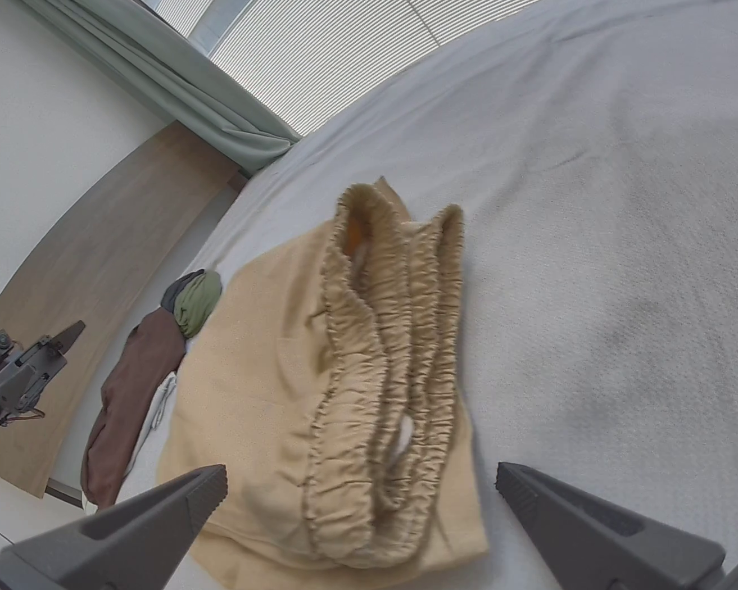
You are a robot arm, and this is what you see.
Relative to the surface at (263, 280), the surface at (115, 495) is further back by 0.051 m.
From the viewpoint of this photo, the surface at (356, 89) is 1.038 m away.
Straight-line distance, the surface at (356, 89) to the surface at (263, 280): 1.149 m.
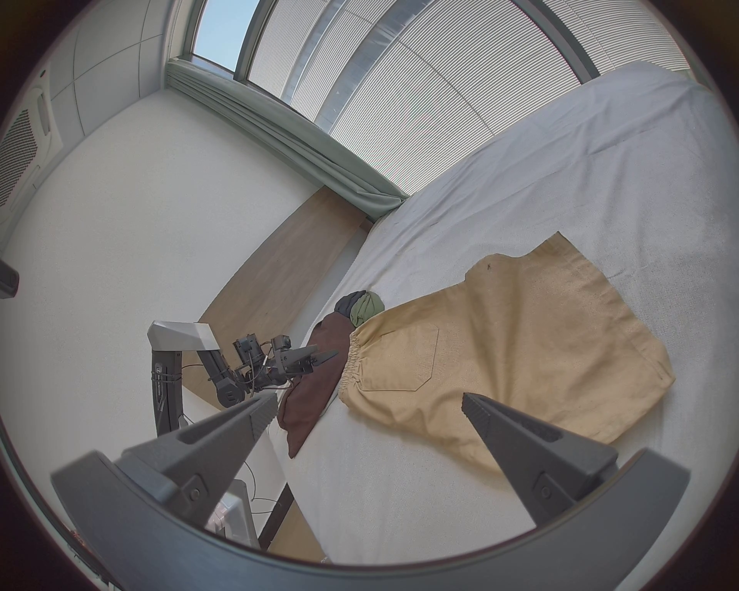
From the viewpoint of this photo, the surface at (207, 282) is 0.832 m away.
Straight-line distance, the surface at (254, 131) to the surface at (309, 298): 1.248 m.
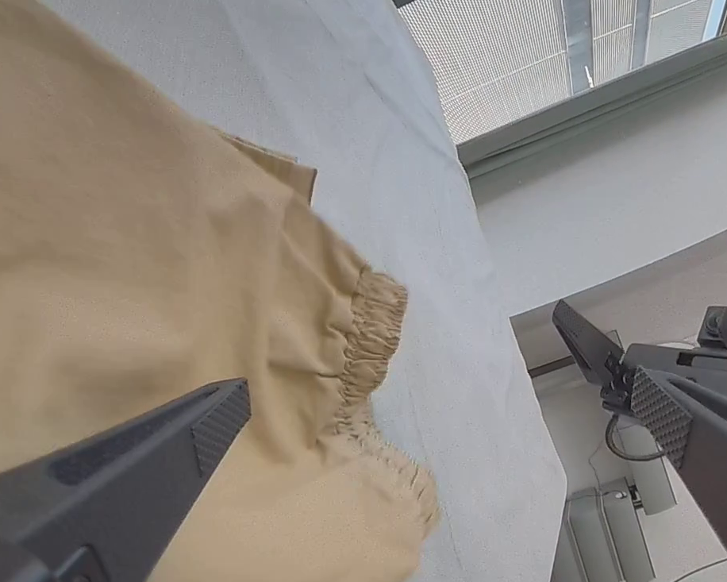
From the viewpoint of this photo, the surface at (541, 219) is 1.844 m away.
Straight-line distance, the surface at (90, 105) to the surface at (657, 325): 2.758 m.
